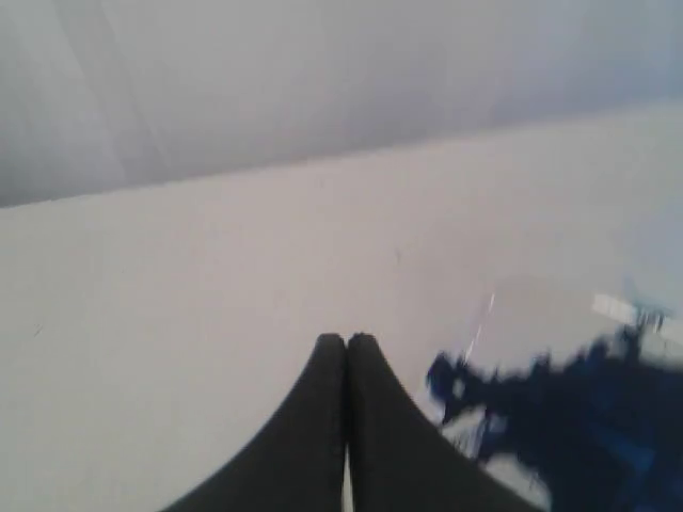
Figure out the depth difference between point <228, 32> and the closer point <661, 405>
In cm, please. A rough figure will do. Approximately 35cm.
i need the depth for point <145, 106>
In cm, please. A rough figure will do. Approximately 73cm.
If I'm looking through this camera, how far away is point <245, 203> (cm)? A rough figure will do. Approximately 67cm.
